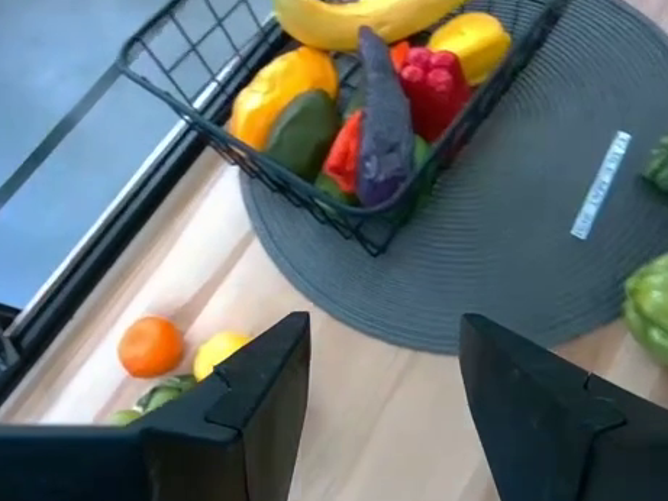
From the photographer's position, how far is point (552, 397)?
0.066 meters

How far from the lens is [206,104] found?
0.427m

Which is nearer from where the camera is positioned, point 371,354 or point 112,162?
point 371,354

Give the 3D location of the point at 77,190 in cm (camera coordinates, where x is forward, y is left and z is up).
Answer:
(159.9, 86.0, 20.1)

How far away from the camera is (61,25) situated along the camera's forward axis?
197.6 cm

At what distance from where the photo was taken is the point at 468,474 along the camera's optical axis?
0.283 metres

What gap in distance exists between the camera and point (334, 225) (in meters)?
0.337

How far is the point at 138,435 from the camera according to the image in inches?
1.39

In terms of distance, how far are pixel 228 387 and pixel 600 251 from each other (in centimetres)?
32.0

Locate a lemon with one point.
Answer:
(220, 351)

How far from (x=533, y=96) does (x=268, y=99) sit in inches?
8.43

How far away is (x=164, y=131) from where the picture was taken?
1.613m

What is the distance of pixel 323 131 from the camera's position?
33.3cm

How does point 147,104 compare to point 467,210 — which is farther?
point 147,104

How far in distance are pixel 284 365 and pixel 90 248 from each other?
14.39 inches

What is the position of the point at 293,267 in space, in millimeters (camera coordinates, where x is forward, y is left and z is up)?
(362, 31, -13)

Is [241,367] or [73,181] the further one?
[73,181]

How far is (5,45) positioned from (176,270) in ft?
7.274
